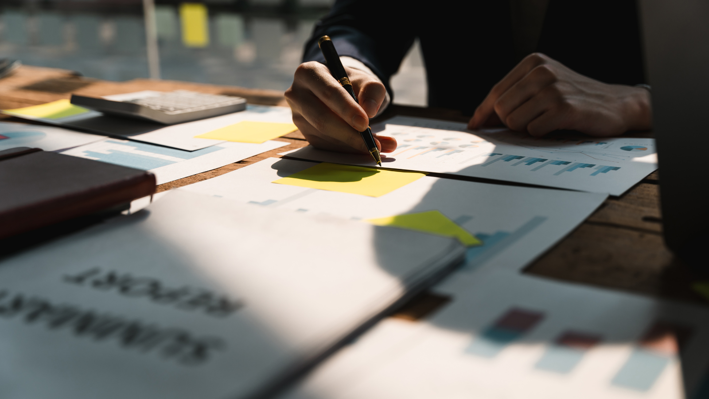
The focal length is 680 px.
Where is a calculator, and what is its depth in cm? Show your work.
Location: (165, 106)
Edge pixels: (71, 101), (245, 106)
Apparent span = sqrt((245 - 71)**2 + (106 - 101)**2) = 174 px
Physical span ~ 18.0 cm
Distance = focal length * physical span / apparent span = 680 * 18.0 / 174 = 70.3 cm
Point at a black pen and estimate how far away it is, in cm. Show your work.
Location: (347, 86)
Edge pixels: (323, 36), (380, 165)
Apparent span = sqrt((380 - 323)**2 + (165 - 36)**2) = 141 px
Physical span ~ 12.2 cm
Distance = focal length * physical span / apparent span = 680 * 12.2 / 141 = 58.8 cm
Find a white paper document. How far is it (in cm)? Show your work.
Location: (458, 201)
Edge pixels: (185, 186), (578, 222)
Apparent span = sqrt((578 - 185)**2 + (222 - 186)**2) = 395 px
Physical span ~ 25.5 cm
Distance = focal length * physical span / apparent span = 680 * 25.5 / 395 = 43.9 cm
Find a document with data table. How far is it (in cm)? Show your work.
Location: (508, 156)
Edge pixels: (292, 150), (655, 167)
Apparent span = sqrt((655 - 292)**2 + (167 - 150)**2) = 363 px
Physical span ~ 29.2 cm
Distance = focal length * physical span / apparent span = 680 * 29.2 / 363 = 54.7 cm
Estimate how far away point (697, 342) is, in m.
0.302
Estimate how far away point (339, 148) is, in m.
0.570
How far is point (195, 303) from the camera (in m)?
0.316
